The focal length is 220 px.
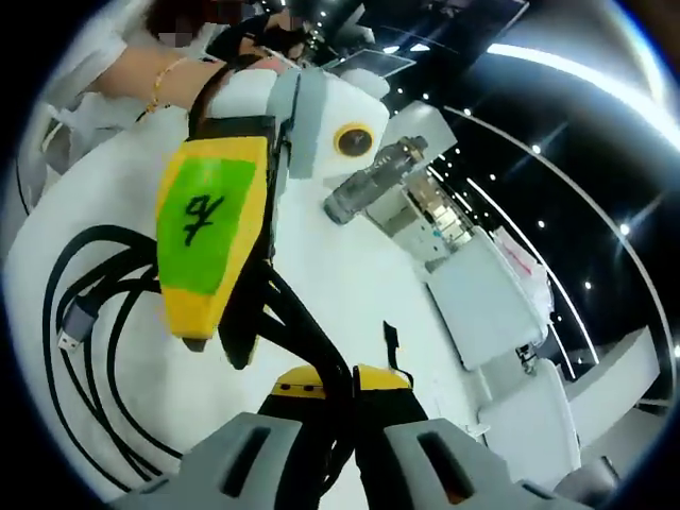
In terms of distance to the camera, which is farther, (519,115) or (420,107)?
(420,107)

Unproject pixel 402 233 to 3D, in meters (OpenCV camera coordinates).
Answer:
(0.756, -0.320, 3.220)

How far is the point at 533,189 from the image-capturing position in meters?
2.96

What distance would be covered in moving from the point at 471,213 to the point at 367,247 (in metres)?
5.31

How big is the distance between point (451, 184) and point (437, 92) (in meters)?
2.31

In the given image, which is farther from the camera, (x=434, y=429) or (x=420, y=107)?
(x=420, y=107)

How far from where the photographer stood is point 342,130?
4.66 inches

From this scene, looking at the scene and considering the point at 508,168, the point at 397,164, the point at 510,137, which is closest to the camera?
the point at 397,164

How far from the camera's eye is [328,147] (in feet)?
0.41

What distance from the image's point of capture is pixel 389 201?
12.651 feet

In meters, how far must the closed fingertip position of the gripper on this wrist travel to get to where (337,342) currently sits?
0.13

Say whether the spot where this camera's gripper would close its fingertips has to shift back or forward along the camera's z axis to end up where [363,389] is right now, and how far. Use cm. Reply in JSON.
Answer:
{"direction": "back", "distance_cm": 5.0}

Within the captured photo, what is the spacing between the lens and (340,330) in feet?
0.87

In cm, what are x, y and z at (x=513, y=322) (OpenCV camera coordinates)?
(45.4, 18.8, 48.3)

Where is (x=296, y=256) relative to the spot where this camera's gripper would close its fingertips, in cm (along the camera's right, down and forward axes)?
(-8.2, -5.3, 16.5)

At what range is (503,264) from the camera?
55.9 centimetres

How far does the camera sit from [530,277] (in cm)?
49.3

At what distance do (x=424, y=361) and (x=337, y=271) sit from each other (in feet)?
0.82

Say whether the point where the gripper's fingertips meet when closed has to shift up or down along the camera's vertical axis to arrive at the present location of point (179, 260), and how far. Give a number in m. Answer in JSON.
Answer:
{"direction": "up", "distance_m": 0.054}

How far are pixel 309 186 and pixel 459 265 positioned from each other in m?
0.54

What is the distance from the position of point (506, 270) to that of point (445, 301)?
0.23 m

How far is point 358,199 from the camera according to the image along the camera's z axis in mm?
435

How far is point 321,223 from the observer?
1.354 feet

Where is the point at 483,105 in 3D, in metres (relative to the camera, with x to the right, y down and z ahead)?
(2.272, -2.544, 2.684)

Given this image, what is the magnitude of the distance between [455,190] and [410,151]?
17.959ft

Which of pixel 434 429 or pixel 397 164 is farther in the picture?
pixel 397 164

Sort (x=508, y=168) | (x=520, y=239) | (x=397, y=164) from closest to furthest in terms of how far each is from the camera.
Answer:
1. (x=397, y=164)
2. (x=508, y=168)
3. (x=520, y=239)
